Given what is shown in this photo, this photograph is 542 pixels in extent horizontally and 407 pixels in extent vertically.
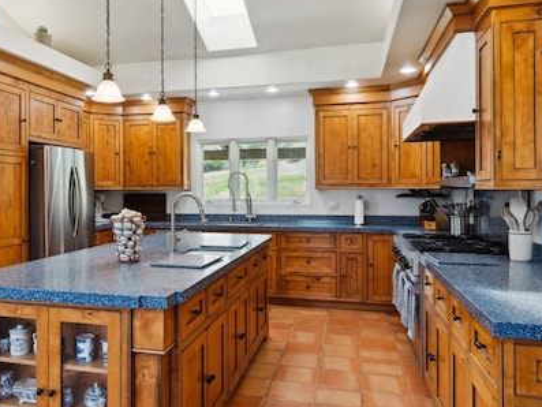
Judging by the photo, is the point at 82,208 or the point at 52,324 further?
the point at 82,208

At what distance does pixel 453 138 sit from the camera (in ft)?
12.8

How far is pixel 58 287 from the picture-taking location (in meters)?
1.85

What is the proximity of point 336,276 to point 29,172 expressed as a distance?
3314 millimetres

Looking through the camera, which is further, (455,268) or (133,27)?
(133,27)

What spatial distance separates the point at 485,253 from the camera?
324 cm

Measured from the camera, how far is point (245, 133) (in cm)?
599

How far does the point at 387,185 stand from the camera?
539cm

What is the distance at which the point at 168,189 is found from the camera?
5820 mm

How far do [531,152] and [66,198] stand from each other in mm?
3583

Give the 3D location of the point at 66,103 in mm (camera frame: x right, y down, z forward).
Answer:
(-2106, -1033, 4543)

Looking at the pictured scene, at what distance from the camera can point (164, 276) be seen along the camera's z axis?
2.16m

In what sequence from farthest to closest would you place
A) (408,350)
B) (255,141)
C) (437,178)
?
(255,141) > (437,178) > (408,350)

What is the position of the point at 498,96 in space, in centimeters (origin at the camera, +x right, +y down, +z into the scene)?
(120, -58, 268)

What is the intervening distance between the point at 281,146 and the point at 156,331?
445cm

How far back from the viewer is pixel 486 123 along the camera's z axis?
2816 millimetres

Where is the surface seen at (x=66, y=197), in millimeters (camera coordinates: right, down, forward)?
(-1911, -57, 4143)

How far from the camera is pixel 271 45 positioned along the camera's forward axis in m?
5.02

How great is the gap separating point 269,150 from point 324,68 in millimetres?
1340

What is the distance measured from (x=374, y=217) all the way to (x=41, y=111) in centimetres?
390

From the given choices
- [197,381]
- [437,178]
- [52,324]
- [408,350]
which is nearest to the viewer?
[52,324]

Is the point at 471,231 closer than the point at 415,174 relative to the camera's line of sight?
Yes

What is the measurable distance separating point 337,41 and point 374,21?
1.47 feet
